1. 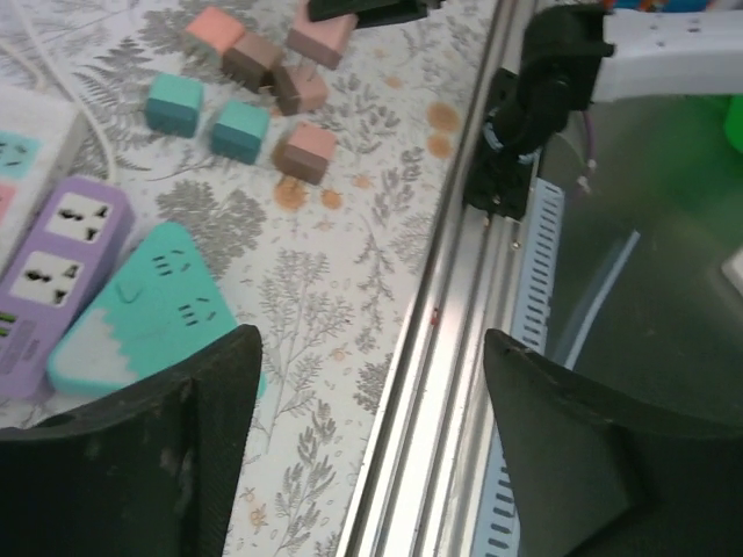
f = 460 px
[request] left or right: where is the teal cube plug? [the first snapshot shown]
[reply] Left.
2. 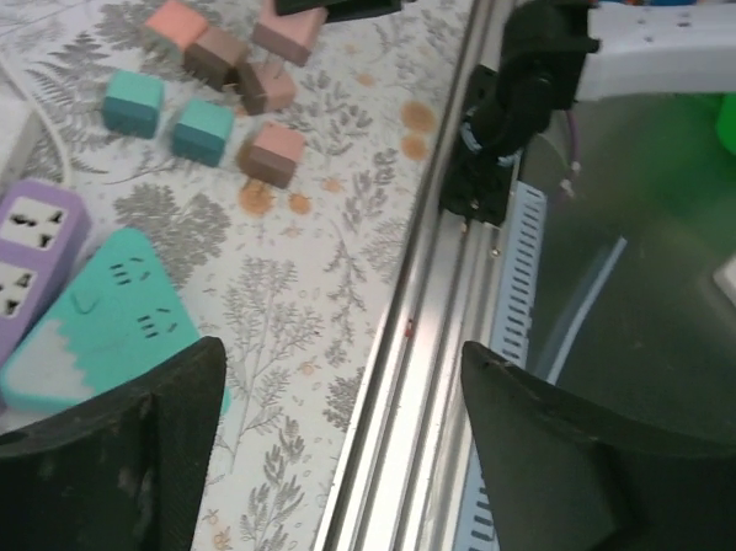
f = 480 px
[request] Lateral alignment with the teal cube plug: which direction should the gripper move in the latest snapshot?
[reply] Left.
